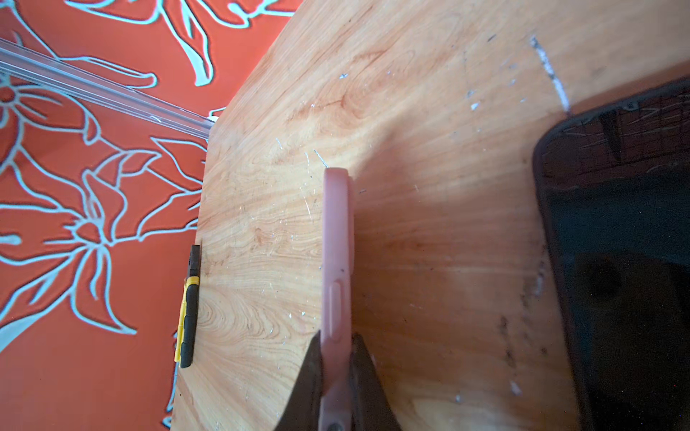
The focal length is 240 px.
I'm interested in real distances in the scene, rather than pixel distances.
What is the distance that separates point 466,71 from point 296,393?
143 mm

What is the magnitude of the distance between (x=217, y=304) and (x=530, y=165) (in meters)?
0.36

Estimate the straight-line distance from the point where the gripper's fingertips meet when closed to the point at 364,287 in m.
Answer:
0.05

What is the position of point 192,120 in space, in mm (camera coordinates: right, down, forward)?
(-317, -181, 531)

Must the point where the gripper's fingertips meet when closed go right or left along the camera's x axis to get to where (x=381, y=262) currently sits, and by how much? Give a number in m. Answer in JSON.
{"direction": "right", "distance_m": 0.026}

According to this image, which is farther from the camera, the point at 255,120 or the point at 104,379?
the point at 104,379

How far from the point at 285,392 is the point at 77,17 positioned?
1.696ft

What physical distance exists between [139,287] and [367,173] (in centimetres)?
51.2

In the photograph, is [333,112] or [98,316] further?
[98,316]

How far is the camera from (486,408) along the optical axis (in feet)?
0.30

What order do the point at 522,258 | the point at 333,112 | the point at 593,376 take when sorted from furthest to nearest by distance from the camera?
the point at 333,112 > the point at 522,258 > the point at 593,376

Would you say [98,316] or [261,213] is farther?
[98,316]

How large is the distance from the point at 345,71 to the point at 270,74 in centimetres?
16.9

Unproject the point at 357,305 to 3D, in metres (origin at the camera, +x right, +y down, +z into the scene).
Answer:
(0.012, 0.055, 0.146)

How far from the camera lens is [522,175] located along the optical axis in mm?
95

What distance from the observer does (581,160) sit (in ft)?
0.25

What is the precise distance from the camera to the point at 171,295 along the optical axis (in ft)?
1.58

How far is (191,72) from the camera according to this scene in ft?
1.38

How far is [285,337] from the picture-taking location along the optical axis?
0.646 feet

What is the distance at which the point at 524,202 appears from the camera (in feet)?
0.30

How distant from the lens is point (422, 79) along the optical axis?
0.14 meters

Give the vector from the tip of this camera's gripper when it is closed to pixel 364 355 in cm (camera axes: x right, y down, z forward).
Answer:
(1.0, -0.5, -1.5)

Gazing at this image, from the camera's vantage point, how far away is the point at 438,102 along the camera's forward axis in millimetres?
127

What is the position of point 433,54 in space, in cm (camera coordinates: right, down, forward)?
(5.4, -8.0, 13.4)

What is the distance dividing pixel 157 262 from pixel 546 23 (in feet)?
1.98

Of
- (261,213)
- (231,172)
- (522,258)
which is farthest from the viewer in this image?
(231,172)

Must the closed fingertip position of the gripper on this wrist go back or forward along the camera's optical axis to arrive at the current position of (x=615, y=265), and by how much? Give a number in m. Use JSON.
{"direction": "back", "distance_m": 0.026}
